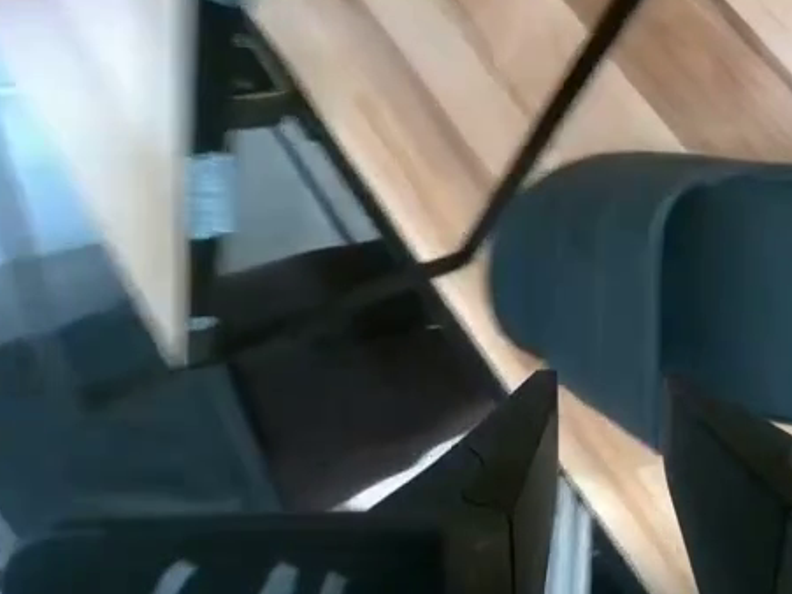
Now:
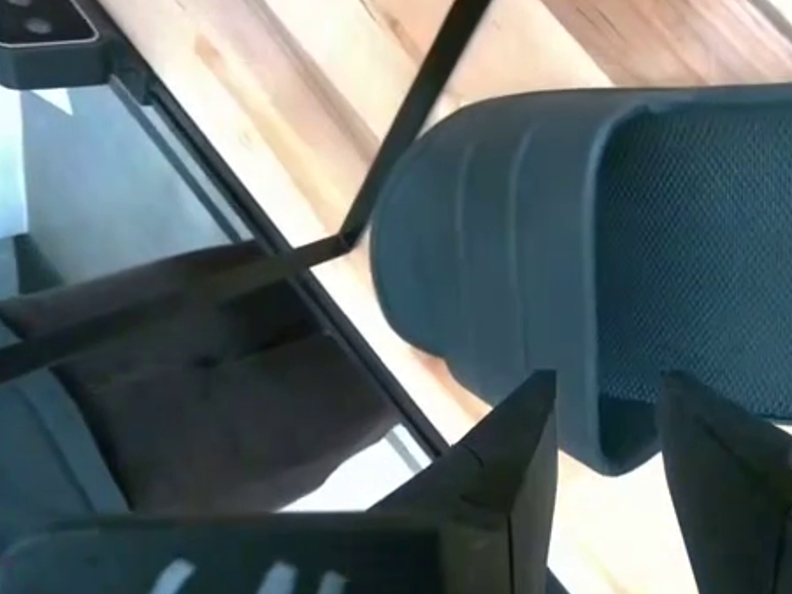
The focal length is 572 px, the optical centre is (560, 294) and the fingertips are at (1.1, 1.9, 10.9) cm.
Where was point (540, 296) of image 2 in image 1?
[618, 314]
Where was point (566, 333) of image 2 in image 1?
[631, 343]
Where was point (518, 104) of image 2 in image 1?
[608, 165]
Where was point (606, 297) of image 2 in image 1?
[671, 317]
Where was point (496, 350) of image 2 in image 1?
[584, 354]
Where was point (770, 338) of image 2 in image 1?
out of view
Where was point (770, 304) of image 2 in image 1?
out of view
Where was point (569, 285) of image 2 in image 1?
[639, 307]
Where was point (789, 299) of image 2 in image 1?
out of view
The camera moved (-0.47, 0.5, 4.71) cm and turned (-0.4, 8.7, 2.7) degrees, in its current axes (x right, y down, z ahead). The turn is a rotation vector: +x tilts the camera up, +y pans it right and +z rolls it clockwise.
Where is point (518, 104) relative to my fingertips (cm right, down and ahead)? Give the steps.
In image 1: (608, 165)
Lens distortion: small
With the camera's turn undone = (608, 165) rotated by (0.4, -8.7, -2.7) degrees = (515, 161)
Disparity in y = 161 - 104 = 57 px
Pixels from centre = 161 - 294 = -133 px
Depth = (focal length * move down - pixels from centre * move ahead) / disparity = (572 * 0.5 - (-133) * 4.71) / 57 = (286 - (-626.43)) / 57 = 912.43 / 57 = 16.0 cm
Right of the camera = (x - centre x) * depth / focal length = (518 - 560) * 16.0 / 572 = -1.2 cm
Down from the camera = (y - centre y) * depth / focal length = (104 - 294) * 16.0 / 572 = -5.3 cm
From the fingertips = (right, down, depth) - fingertips = (-1.2, -5.3, 16.0) - (1.1, 1.9, 10.9) = (-2.3, -7.2, 5.1) cm
Would the fingertips close on that exact spot? no
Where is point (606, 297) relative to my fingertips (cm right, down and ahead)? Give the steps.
In image 1: (671, 317)
Lens distortion: small
With the camera's turn undone = (671, 317) rotated by (0.4, -8.7, -2.7) degrees = (584, 309)
Disparity in x = 584 - 606 = -22 px
Pixels from centre = 584 - 560 = 24 px
Depth = (focal length * move right - pixels from centre * move ahead) / disparity = (572 * (-0.47) - 24 * 4.71) / (-22) = (-268.84 - 113.04) / (-22) = -381.88 / (-22) = 17.4 cm
Right of the camera = (x - centre x) * depth / focal length = (606 - 560) * 17.4 / 572 = 1.4 cm
Down from the camera = (y - centre y) * depth / focal length = (297 - 294) * 17.4 / 572 = 0.1 cm
From the fingertips = (right, down, depth) - fingertips = (1.4, 0.1, 17.4) - (1.1, 1.9, 10.9) = (0.3, -1.8, 6.5) cm
Would the fingertips close on that exact spot? no
